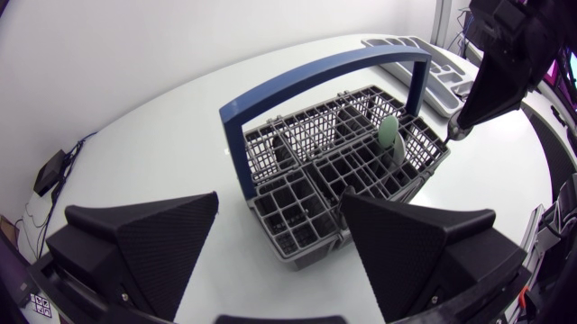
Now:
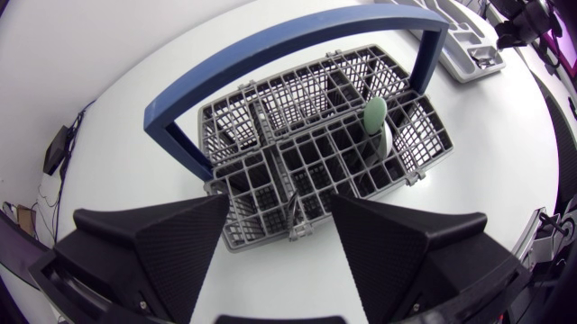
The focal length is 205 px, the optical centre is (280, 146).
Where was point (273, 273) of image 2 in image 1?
[295, 299]
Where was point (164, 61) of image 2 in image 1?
[173, 103]
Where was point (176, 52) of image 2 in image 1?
[185, 96]
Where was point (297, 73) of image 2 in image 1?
[318, 109]
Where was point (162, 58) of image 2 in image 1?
[171, 100]
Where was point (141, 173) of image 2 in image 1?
hidden
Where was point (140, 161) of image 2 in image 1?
[147, 194]
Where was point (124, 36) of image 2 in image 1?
[136, 72]
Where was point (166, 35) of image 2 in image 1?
[175, 78]
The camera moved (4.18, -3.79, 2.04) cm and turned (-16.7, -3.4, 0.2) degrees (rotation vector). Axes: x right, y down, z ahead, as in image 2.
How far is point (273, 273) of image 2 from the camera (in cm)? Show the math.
In image 1: (295, 299)
Lens distortion: too large to triangulate
Depth by eye ≈ 23.0 cm
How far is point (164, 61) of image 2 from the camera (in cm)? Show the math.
In image 1: (173, 103)
Lens distortion: too large to triangulate
Depth by eye ≈ 47.1 cm
